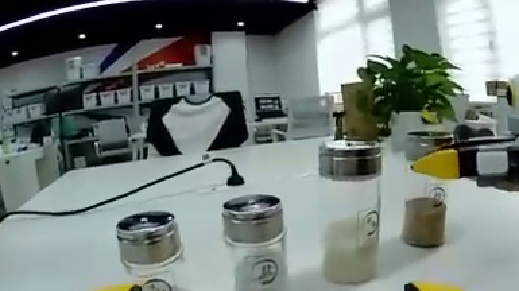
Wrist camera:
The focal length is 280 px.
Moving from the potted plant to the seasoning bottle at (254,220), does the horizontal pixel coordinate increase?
no

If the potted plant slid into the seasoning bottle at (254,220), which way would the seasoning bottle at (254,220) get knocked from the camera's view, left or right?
left

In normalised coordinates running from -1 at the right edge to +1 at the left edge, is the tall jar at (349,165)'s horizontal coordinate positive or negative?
negative

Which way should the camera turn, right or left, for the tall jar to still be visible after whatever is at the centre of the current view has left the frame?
right

